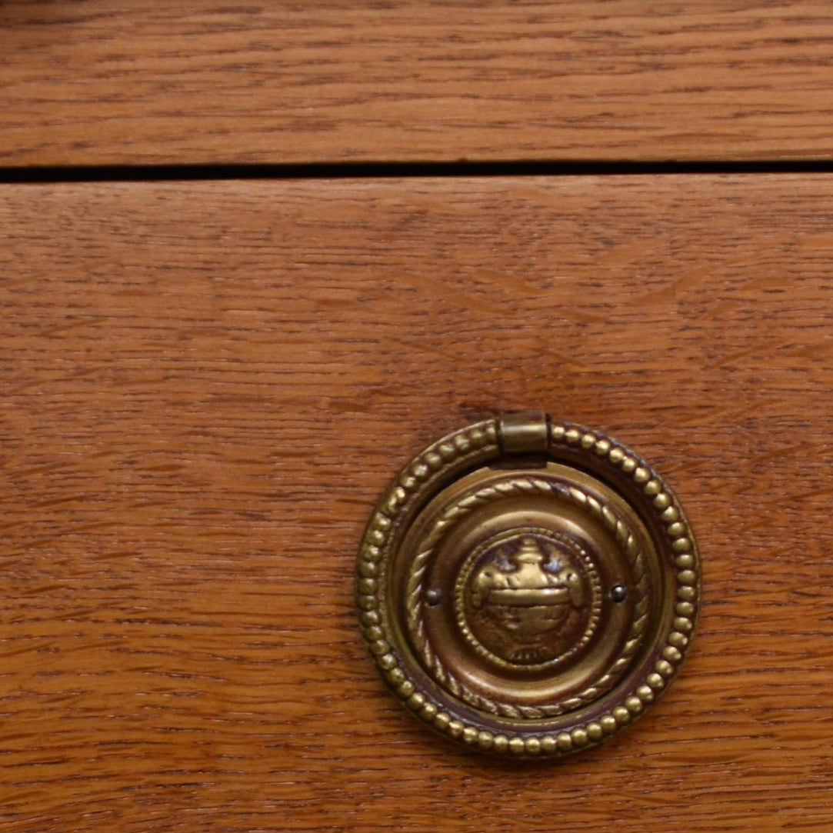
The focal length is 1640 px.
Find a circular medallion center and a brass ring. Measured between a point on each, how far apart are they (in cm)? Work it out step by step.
Circular medallion center: pixel (528, 598), depth: about 25.1 cm
Brass ring: pixel (527, 587), depth: about 25.1 cm
Offset in the image plane: about 0.2 cm
Depth offset = 25.1 - 25.1 = 0.0 cm
Distance = sqrt(offset in the image plane^2 + depth offset^2) = sqrt(0.2^2 + 0.0^2) = 0.2 cm
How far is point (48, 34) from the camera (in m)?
0.250
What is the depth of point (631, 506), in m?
0.259
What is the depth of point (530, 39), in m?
0.251
